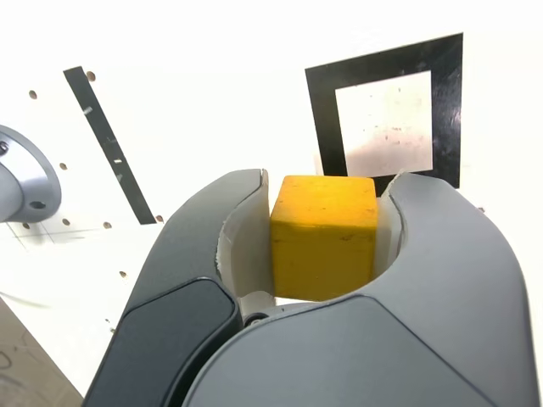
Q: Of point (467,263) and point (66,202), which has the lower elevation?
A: It's point (66,202).
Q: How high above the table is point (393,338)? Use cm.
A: It's 20.1 cm up.
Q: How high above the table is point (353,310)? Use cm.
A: Its height is 19.6 cm.
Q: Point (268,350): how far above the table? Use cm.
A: Its height is 20.6 cm.
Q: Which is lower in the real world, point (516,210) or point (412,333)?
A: Point (516,210) is lower.
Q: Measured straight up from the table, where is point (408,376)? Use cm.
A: Its height is 20.7 cm.
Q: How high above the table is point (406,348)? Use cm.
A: Its height is 20.2 cm.
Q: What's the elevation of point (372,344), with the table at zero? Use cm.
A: It's 20.2 cm up.
